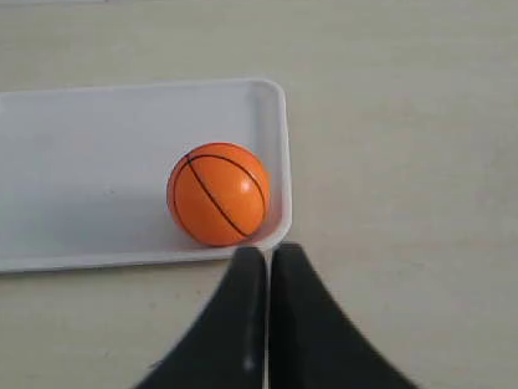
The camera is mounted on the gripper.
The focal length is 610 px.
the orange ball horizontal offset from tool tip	2.6 centimetres left
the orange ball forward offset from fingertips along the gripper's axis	20.0 centimetres
